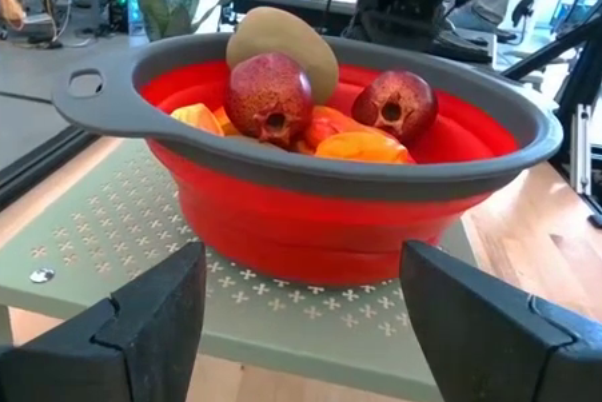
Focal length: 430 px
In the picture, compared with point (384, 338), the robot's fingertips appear higher.
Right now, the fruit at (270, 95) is 4.5 inches from the gripper tips.
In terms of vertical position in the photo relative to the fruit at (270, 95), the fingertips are further down.
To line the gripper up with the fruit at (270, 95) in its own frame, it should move 0.2 inches to the left and 0.9 inches up.
